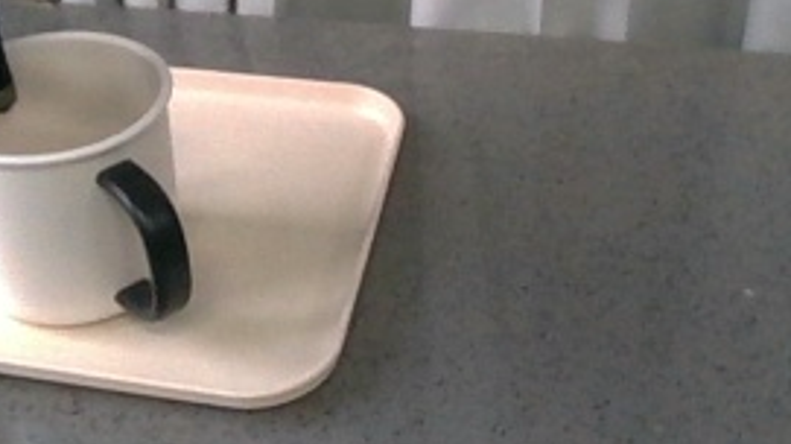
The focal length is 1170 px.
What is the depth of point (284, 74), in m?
0.643
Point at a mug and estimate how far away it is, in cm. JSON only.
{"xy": [65, 179], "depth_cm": 41.6}
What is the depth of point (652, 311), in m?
0.474
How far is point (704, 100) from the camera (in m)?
0.620
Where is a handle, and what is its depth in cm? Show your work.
Pixel: (129, 185)
Edges: (133, 162), (159, 315)
Apparent size = sqrt((159 - 133)^2 + (315 - 162)^2) = 155 px
Real size: about 6.1 cm
Depth = focal length * real size / apparent size = 1170 * 6.1 / 155 = 46.0 cm
